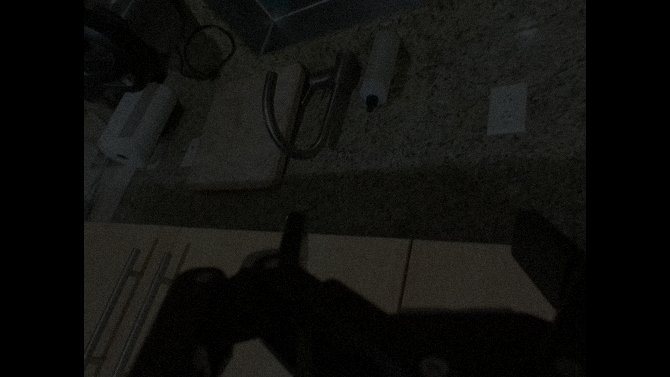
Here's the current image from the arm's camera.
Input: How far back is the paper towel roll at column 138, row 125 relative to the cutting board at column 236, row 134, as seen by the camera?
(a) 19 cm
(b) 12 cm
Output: a
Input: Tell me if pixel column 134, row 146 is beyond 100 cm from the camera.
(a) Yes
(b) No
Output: a
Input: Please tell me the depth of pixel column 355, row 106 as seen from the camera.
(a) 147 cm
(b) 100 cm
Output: b
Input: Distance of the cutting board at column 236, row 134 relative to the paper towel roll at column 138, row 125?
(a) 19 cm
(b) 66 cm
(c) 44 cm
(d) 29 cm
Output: c
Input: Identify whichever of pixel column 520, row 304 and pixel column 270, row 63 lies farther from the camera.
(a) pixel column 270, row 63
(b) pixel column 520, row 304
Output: a
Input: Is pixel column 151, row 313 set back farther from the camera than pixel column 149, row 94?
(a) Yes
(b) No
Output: b
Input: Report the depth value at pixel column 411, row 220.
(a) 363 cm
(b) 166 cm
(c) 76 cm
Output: c
